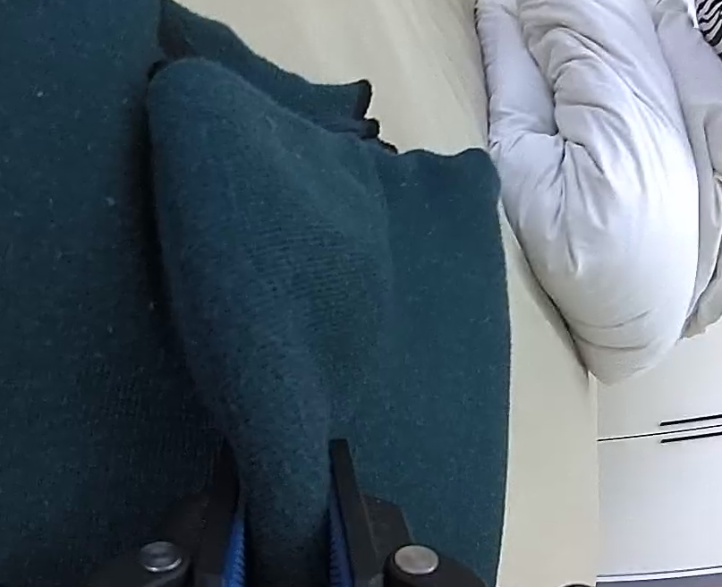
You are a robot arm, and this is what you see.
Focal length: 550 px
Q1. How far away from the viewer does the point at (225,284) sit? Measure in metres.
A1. 0.104 metres.

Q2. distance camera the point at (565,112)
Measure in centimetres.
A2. 60.7 centimetres.

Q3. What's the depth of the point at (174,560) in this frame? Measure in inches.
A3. 2.8 inches.

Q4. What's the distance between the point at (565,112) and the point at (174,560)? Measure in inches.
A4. 25.8 inches.

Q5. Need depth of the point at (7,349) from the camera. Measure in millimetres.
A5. 85 millimetres.

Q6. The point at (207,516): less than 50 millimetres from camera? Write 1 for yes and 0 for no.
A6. 0

